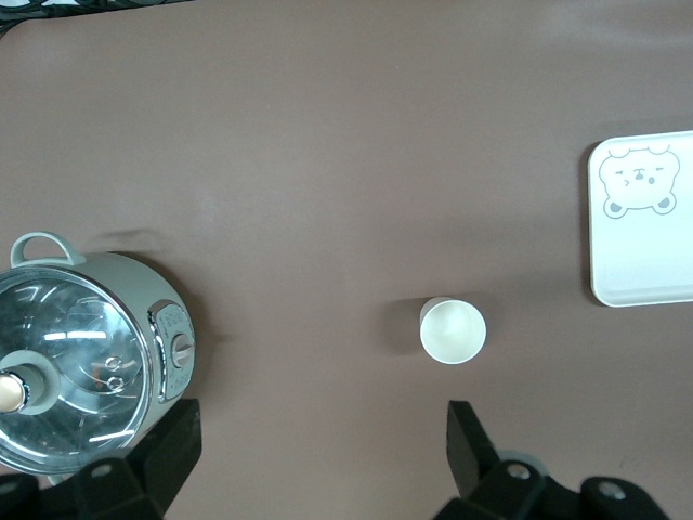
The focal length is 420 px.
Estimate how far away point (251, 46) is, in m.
0.55
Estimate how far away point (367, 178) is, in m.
0.56
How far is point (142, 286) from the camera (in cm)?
50.9
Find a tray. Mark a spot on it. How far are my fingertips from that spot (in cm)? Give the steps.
Where the fingertips would meet: pixel (323, 423), depth ≈ 16.4 cm
Tray: pixel (650, 261), depth ≈ 55.7 cm
Ahead = object depth - fingertip depth = 55.7 - 16.4 = 39.3 cm
Right of the fingertips ≈ 41.2 cm
Down from the fingertips ≈ -6.6 cm
Straight-line distance = √(ahead² + right² + down²) = √(39.3² + 41.2² + (-6.6)²) = 57.3 cm
